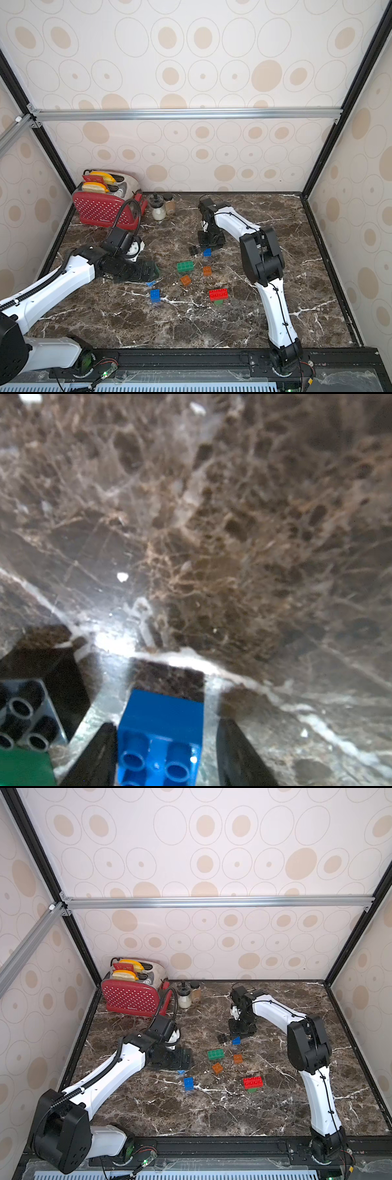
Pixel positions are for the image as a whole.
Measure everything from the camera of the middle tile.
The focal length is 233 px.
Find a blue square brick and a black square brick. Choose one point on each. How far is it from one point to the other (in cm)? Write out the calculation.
Blue square brick: pixel (160, 740), depth ≈ 8.4 cm
Black square brick: pixel (32, 700), depth ≈ 8.3 cm
Gap in the image plane ≈ 4.8 cm
Depth gap = 8.4 - 8.3 = 0.1 cm
Straight-line distance = √(gap in the image plane² + depth gap²) = √(4.8² + 0.1²) = 4.8 cm
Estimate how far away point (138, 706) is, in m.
0.094
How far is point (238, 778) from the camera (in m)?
0.070
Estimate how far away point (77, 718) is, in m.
0.101
